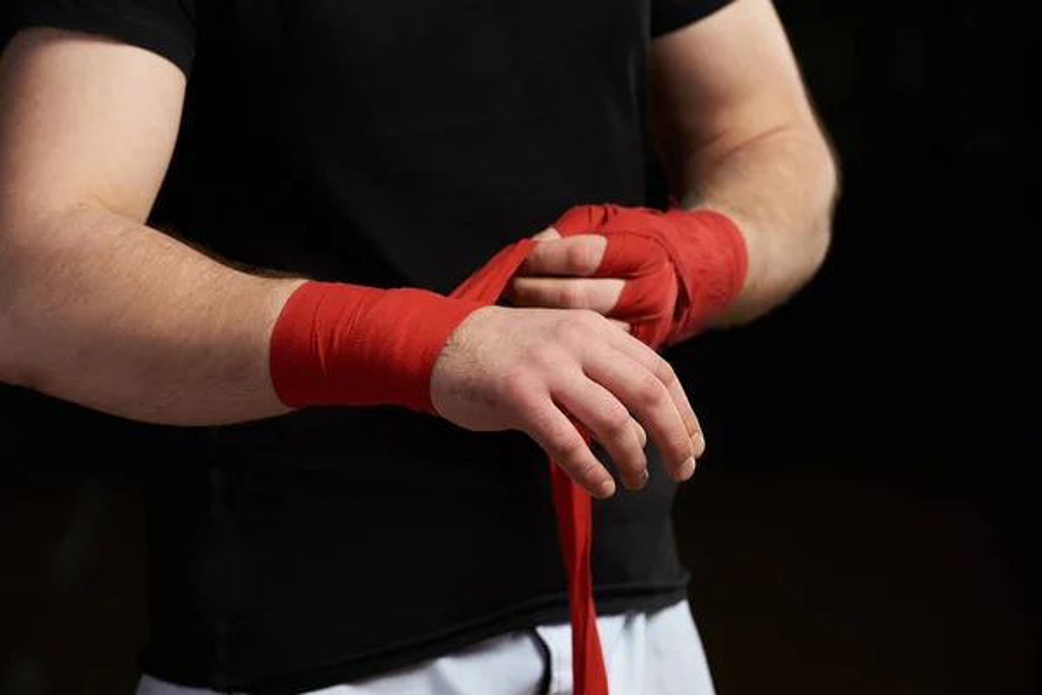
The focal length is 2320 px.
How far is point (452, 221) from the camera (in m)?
1.619
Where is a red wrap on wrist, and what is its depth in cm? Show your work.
Location: (360, 344)
Opposite edges: (271, 358), (481, 304)
Apparent size = √((481 − 271)² + (358 − 304)²) = 217 px
Real size ≈ 13.0 cm
Depth = focal length × real size ÷ apparent size = 2320 × 13.0 ÷ 217 = 139.0 cm
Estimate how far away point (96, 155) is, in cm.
144.6
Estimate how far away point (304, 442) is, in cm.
159.7
